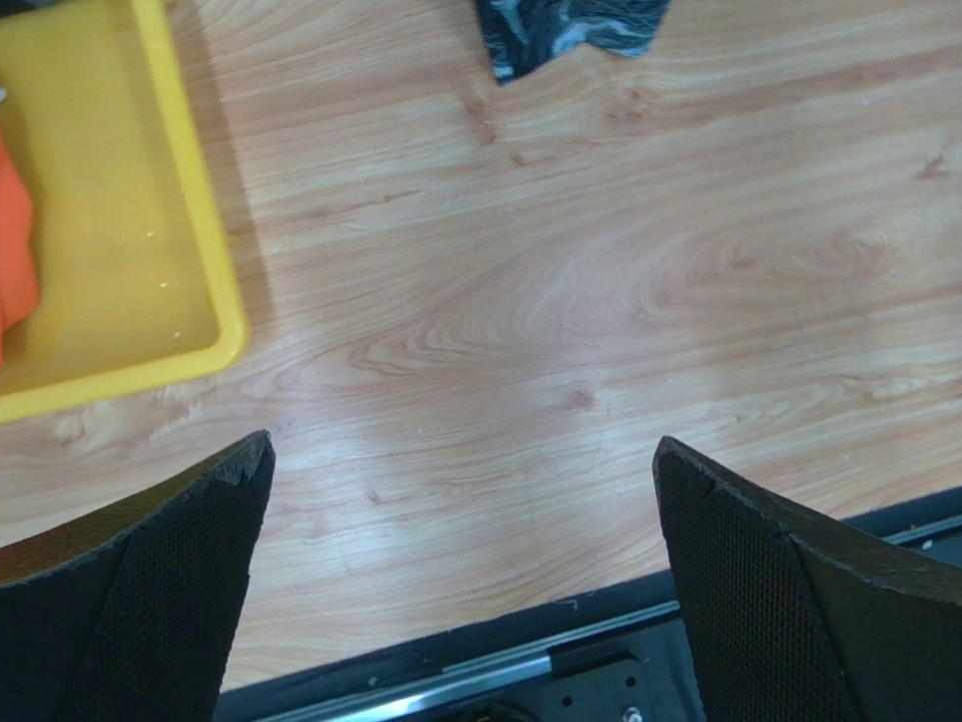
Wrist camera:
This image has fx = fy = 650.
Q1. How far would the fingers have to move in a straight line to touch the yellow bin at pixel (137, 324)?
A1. 0.266 metres.

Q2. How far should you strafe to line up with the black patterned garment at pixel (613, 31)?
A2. Right by 0.080 metres.

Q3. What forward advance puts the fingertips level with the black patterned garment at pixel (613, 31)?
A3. 0.288 metres.

